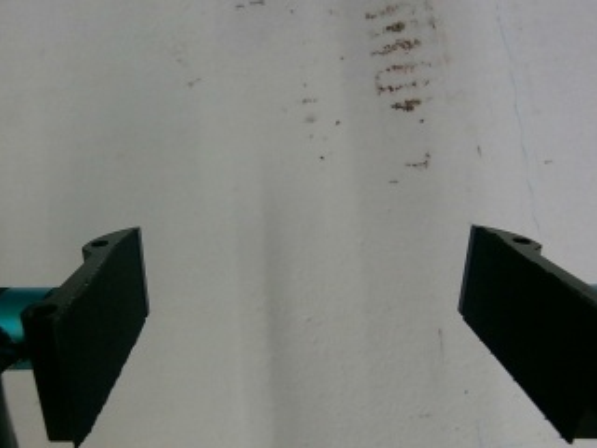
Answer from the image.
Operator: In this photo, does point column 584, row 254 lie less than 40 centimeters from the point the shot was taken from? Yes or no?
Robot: Yes.
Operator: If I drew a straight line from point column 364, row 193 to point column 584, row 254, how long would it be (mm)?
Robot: 126 millimeters.
